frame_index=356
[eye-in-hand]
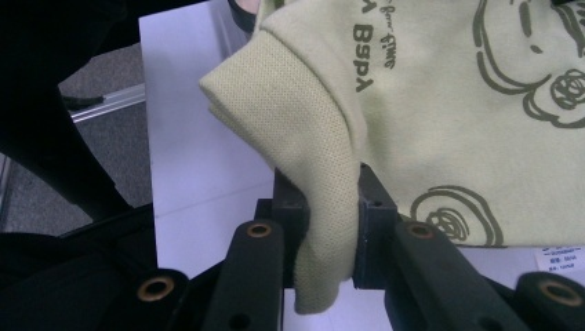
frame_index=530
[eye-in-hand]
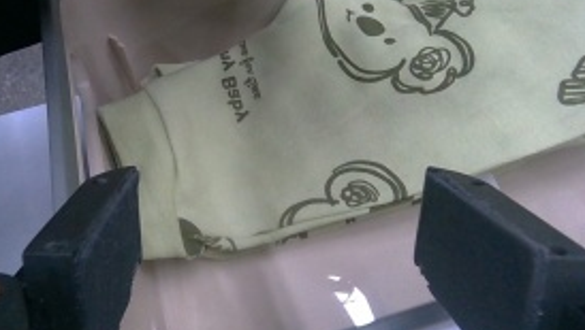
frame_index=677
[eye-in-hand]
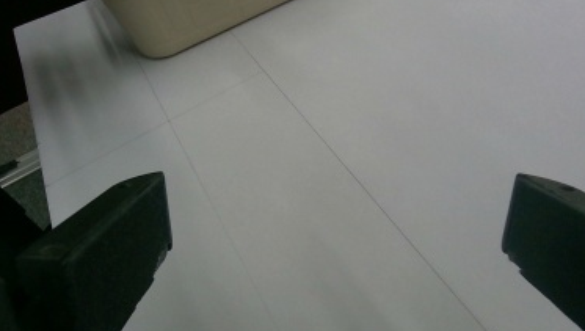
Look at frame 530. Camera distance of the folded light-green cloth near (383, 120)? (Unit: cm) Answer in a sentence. The range from the camera to the folded light-green cloth near (383, 120) is 20.3 centimetres.
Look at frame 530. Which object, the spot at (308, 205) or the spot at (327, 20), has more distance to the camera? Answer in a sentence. Comparing the spot at (327, 20) and the spot at (308, 205), the more distant object is the spot at (327, 20).
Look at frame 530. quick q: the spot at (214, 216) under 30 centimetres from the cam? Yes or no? yes
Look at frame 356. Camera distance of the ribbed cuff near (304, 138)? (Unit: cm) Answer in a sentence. The scene depth at the ribbed cuff near (304, 138) is 8.0 centimetres.
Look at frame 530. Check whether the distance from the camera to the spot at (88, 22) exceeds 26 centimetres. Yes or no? no
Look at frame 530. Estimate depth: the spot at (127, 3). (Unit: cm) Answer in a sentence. The distance between the lens and the spot at (127, 3) is 21.6 centimetres.
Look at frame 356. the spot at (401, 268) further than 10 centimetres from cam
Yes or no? no
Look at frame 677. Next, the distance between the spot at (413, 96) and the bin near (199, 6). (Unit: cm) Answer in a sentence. Measured point to point, the spot at (413, 96) and the bin near (199, 6) are 19.9 centimetres apart.
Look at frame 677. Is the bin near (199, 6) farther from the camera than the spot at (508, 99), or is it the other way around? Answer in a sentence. In terms of distance to the camera, between the bin near (199, 6) and the spot at (508, 99) the larger belongs to the bin near (199, 6).
